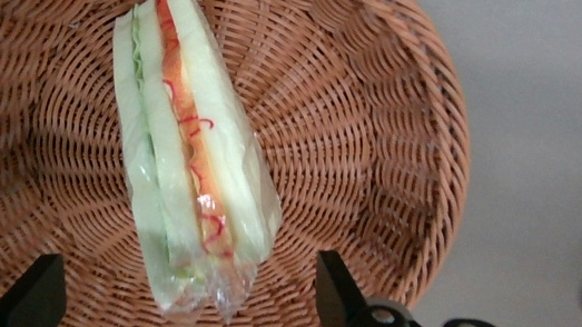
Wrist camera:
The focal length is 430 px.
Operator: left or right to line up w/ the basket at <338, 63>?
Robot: Right
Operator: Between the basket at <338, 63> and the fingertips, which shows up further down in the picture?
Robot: The fingertips
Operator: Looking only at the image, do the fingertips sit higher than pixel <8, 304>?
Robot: Yes
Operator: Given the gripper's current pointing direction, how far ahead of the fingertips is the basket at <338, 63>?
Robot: Around 102mm
